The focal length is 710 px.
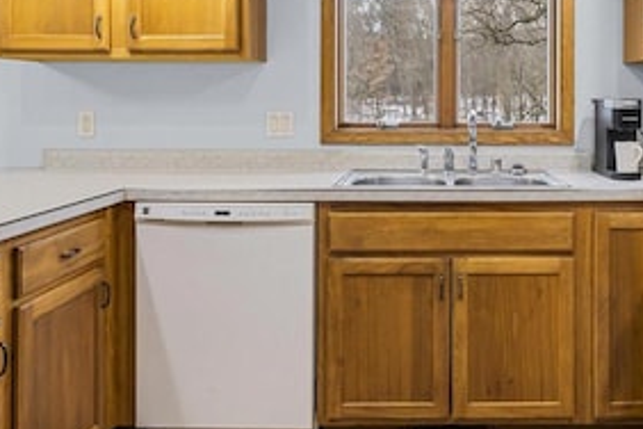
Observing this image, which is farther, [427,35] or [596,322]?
[427,35]

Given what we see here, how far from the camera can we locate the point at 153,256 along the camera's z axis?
2.56 meters

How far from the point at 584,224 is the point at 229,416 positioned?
1.36m

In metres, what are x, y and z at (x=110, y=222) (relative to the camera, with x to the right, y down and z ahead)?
(-0.68, 0.01, 2.56)

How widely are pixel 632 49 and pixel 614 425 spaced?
56.0 inches

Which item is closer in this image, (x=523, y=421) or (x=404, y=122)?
(x=523, y=421)

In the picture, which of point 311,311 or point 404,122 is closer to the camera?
point 311,311

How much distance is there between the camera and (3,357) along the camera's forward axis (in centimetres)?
197

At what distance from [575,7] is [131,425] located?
7.49 ft

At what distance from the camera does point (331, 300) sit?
2509 mm

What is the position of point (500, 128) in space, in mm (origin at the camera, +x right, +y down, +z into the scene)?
(756, -358, 2908)

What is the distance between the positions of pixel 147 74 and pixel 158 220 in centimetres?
84

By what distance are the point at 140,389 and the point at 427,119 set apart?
147 centimetres

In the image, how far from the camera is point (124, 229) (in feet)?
8.47

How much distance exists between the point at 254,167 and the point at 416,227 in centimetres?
92

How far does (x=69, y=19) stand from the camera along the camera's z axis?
9.07ft

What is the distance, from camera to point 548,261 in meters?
2.37

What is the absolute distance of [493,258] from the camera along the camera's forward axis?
2.39 m

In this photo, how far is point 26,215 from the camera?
79.4 inches

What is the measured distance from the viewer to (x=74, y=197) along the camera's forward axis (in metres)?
2.34

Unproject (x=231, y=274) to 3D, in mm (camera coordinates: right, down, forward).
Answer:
(-285, 189, 2530)
